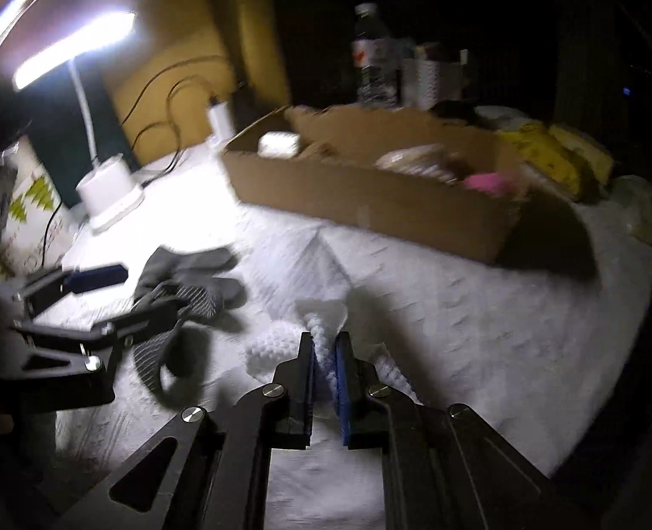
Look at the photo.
Input: need distance the point at <456, 357> to the point at <309, 413>
Use centimetres.
Output: 11.1
Input: What's the distance from my viewpoint to the point at <425, 272>, in centimetres?
Output: 18.7
Input: Tell me the distance from the viewpoint to the point at <269, 361>. Use centimetres.
Output: 13.1
Input: Quick one: depth of the point at <499, 293>, in centimetres?
Output: 16.6
Input: Does the camera see the point at <180, 142> from a shorter distance than the point at <364, 425>?
Output: No
Input: Distance of the point at <499, 293> relative to the point at <180, 142>, in centimetres?
Output: 51.5
Input: Estimate the real-world distance between the point at <269, 361> and the point at <425, 272>. Use centimetres.
Output: 12.7
